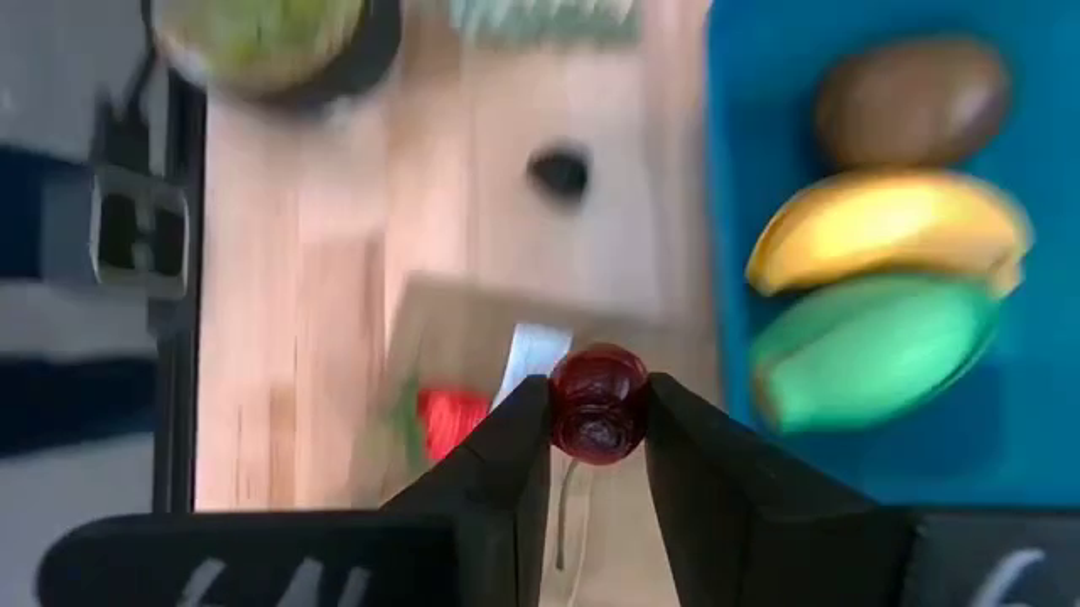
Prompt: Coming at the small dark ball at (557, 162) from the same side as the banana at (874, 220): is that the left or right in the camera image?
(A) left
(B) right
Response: B

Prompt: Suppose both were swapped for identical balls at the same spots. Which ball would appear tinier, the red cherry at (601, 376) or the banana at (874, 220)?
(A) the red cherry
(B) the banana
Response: B

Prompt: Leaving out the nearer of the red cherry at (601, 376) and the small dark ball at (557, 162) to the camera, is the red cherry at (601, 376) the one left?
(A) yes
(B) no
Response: B

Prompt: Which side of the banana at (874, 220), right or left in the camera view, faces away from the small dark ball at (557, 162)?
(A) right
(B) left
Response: A

